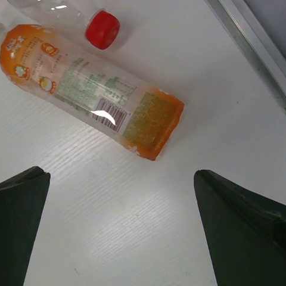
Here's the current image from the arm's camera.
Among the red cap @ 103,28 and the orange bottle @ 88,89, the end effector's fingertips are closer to the orange bottle.
